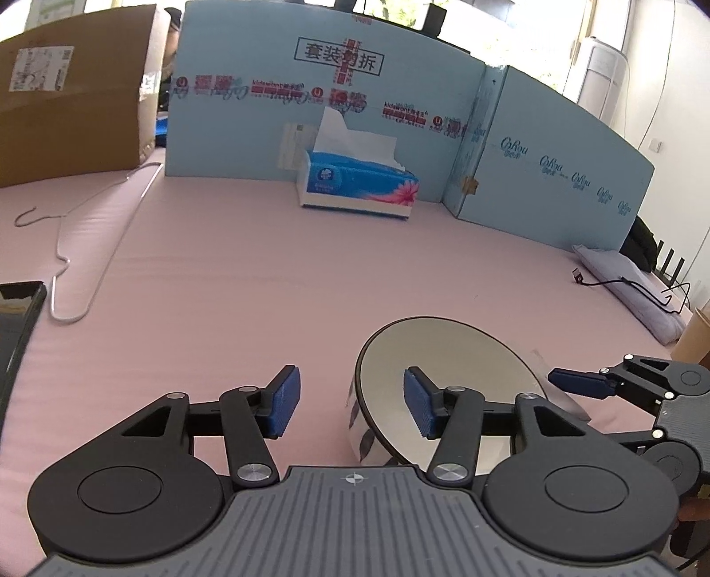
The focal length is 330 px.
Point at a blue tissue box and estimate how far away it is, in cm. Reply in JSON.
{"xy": [331, 181], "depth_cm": 40.3}
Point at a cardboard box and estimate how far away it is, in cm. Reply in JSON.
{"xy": [541, 171], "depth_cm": 48.4}
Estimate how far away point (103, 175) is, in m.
0.40
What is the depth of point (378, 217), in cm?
45.2
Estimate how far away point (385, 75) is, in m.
0.42
